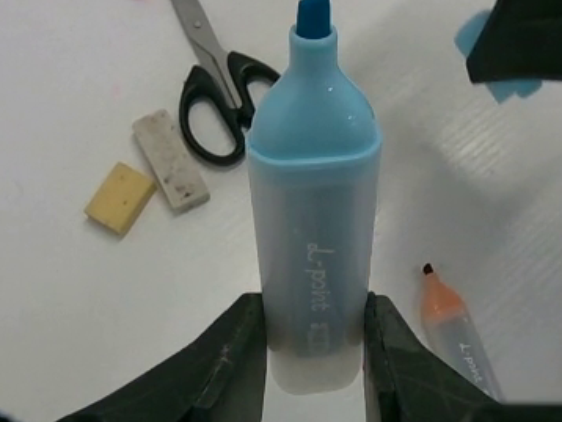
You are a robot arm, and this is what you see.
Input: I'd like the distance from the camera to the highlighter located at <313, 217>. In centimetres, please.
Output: 11.0
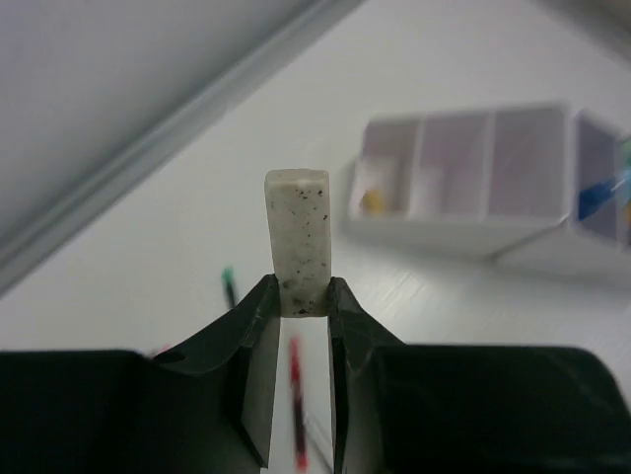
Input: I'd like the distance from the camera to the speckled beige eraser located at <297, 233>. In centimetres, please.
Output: 12.7
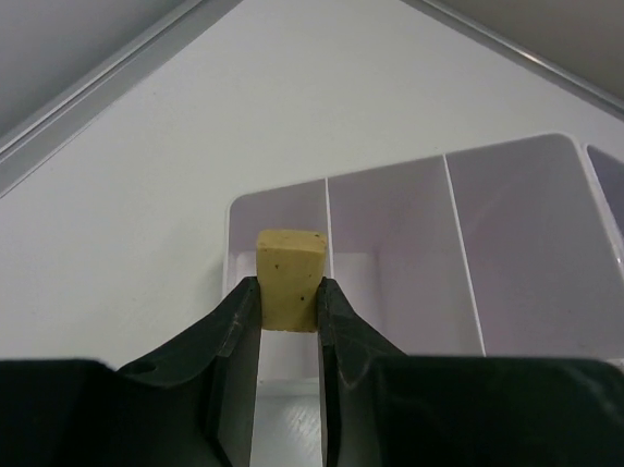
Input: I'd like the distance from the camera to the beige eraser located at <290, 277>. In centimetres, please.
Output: 13.9
